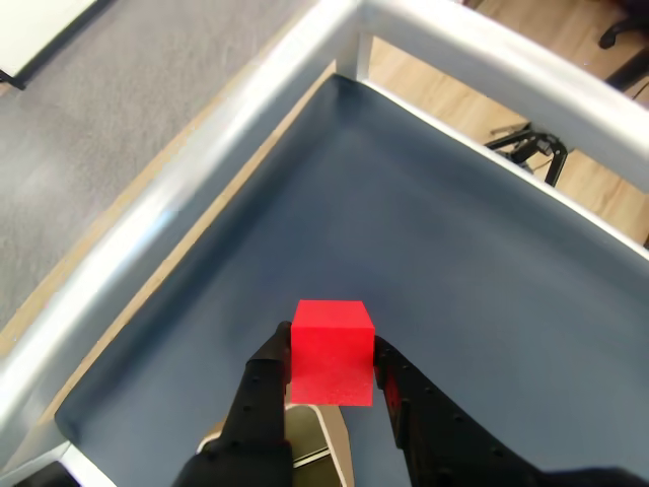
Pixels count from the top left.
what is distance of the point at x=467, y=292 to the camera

It's roughly 20.3 cm from the lens.

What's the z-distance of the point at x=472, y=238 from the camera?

20.2 cm or so.

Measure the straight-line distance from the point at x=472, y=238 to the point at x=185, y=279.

I'd say 23.9 cm.

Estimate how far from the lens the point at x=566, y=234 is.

19.9 cm, roughly.

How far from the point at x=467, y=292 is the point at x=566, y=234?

Around 9.1 cm.

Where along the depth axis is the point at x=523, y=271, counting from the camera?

Depth: 20.1 cm.

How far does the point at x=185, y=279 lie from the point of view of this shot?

I'd estimate 21.1 cm.

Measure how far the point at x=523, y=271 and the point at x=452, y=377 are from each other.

The distance is about 10.4 cm.

